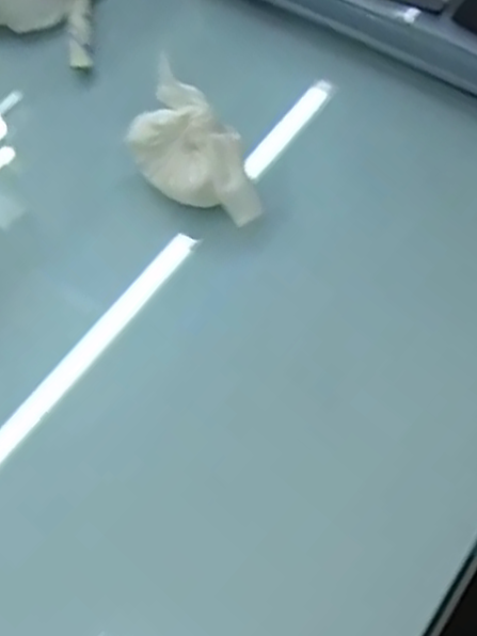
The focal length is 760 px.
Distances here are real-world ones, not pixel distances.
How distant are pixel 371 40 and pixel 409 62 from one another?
0.025 meters

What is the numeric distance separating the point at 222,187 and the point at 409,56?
0.136m

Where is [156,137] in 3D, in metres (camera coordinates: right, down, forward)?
(-0.041, -0.088, 0.381)

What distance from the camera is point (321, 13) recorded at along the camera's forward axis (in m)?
0.451

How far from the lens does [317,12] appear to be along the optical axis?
0.451 metres

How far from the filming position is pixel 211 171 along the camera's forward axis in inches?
14.89

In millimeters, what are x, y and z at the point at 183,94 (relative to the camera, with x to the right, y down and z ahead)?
(-28, -109, 382)

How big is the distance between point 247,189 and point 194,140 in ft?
0.115

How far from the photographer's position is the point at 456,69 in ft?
1.385

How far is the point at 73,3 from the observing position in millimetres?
472

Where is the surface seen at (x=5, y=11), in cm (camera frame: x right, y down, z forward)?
(-13.9, -18.2, 46.1)

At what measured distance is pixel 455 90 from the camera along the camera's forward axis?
0.435 metres

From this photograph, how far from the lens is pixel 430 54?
42.5cm

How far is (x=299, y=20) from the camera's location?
46.6 cm

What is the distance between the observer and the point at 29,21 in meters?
0.466
